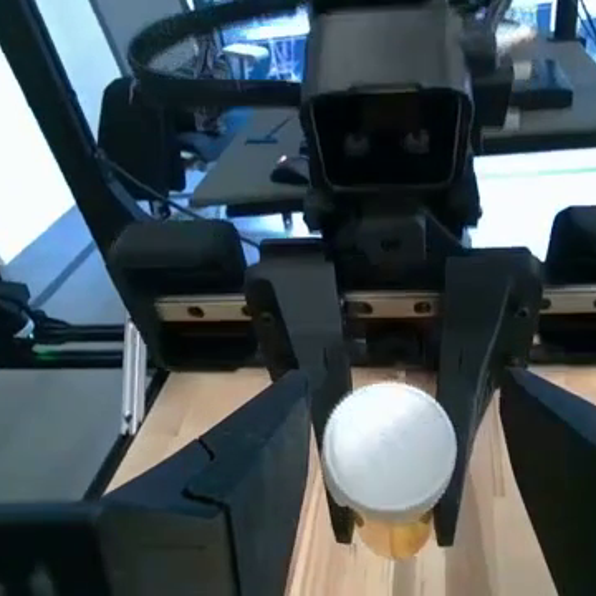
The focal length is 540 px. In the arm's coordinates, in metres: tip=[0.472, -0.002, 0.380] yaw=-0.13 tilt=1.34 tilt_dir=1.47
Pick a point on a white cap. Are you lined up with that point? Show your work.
White cap: pixel (388, 447)
Where the gripper would land if lowered vertically: (415, 405)
Offset right in the image ≈ -0.006 m
Offset up in the image ≈ -0.007 m
Image right, in the arm's axes = (cos(yaw), sin(yaw)) = (cos(-0.13), sin(-0.13)) = (0.992, -0.130)
Image up, in the arm's axes = (-sin(yaw), cos(yaw)) = (0.130, 0.992)
Move = offset right · image right + offset up · image up = -0.006 · (0.992, -0.130) + (-0.007) · (0.130, 0.992) = (-0.007, -0.006) m
Goal = tip + move = (0.472, -0.002) + (-0.007, -0.006) = (0.465, -0.008) m
Length of the move = √((-0.007)² + (-0.006)²) = 0.009 m
Lined up (within 0.02 m)? 0.009 < 0.02, so yes
